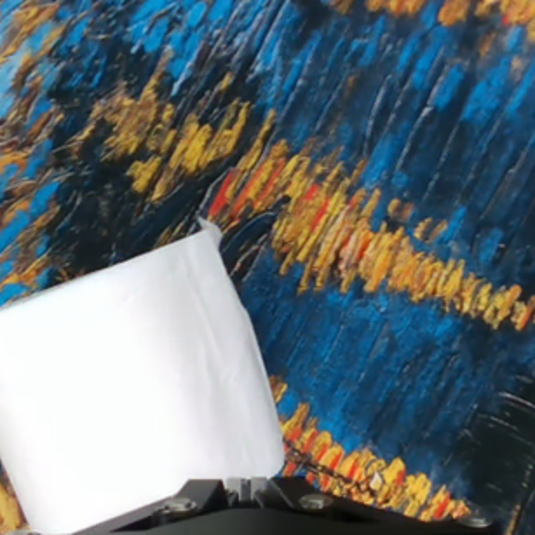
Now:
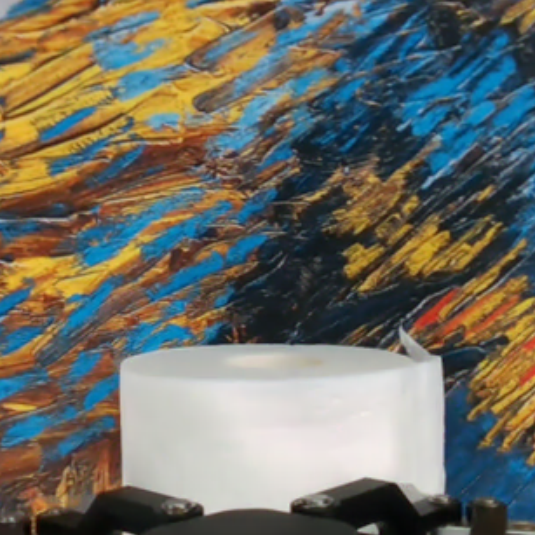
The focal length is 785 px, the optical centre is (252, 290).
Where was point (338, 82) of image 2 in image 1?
[66, 28]
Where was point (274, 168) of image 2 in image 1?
[41, 121]
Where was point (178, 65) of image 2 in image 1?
out of view
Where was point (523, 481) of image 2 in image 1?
[343, 308]
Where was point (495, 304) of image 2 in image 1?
[268, 171]
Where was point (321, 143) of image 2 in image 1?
[72, 86]
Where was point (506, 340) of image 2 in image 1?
[288, 198]
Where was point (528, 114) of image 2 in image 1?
[236, 1]
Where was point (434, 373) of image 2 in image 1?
[198, 243]
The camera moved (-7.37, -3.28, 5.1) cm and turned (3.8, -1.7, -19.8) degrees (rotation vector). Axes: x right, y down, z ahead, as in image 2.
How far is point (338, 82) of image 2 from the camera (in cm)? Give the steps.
Same point in image 1: (66, 28)
Lens distortion: small
Without the rotation = (66, 28) rotated by (-3.8, 1.7, 19.8) degrees = (182, 43)
Parallax in x = 182 - 338 = -156 px
Pixels from centre = 182 - 252 = -70 px
Depth = (focal length * move right - pixels from centre * move ahead) / parallax = (785 * (-7.37) - (-70) * 5.1) / (-156) = (-5785.45 - (-357)) / (-156) = -5428.45 / (-156) = 34.8 cm
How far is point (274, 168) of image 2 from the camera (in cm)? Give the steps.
Same point in image 1: (41, 121)
Lens distortion: small
Without the rotation = (41, 121) rotated by (-3.8, 1.7, 19.8) degrees = (127, 119)
Parallax in x = 127 - 274 = -147 px
Pixels from centre = 127 - 252 = -125 px
Depth = (focal length * move right - pixels from centre * move ahead) / parallax = (785 * (-7.37) - (-125) * 5.1) / (-147) = (-5785.45 - (-637.5)) / (-147) = -5147.95 / (-147) = 35.0 cm
